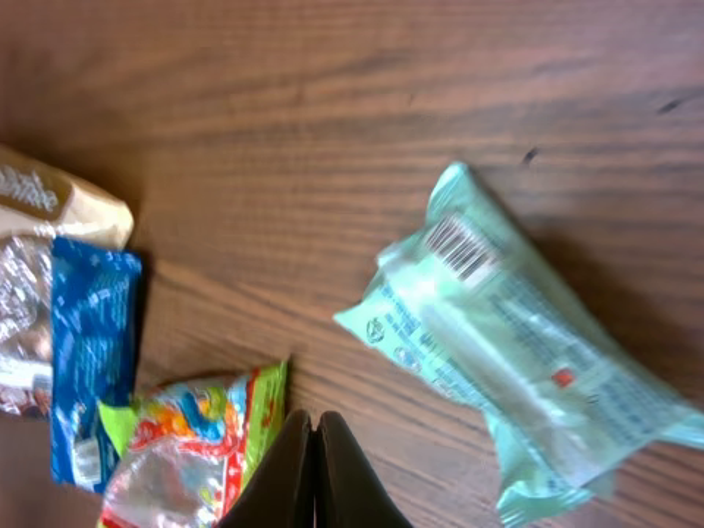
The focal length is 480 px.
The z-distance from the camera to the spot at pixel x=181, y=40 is 245 millimetres.
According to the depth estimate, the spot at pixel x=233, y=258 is 260 millimetres from the camera.
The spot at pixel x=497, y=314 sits 176 millimetres from the camera.
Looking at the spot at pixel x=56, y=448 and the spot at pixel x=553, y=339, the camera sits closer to the spot at pixel x=553, y=339.
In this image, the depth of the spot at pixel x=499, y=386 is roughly 178 millimetres.
